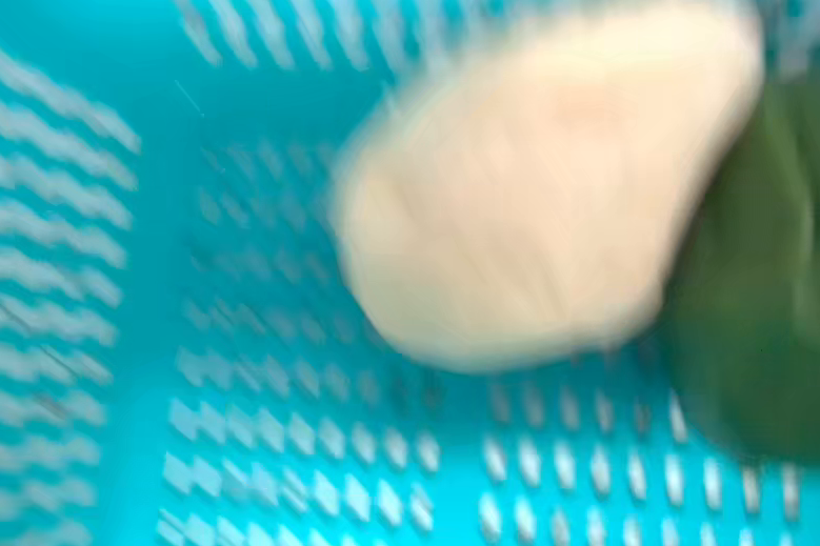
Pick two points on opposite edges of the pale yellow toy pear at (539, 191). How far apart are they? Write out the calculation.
Real size ≈ 7.9 cm
Edges: (338, 249), (737, 135)
Apparent size = √((737 - 338)² + (249 - 135)²) = 415 px
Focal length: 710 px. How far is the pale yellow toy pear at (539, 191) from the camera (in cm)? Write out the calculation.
Depth = focal length · real size / apparent size = 710 · 7.9 / 415 = 13.5 cm
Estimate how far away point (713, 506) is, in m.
0.182
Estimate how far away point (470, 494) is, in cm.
19.3
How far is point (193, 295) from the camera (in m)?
0.213
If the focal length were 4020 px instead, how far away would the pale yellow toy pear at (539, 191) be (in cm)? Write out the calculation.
Depth = focal length · real size / apparent size = 4020 · 7.9 / 415 = 76.5 cm
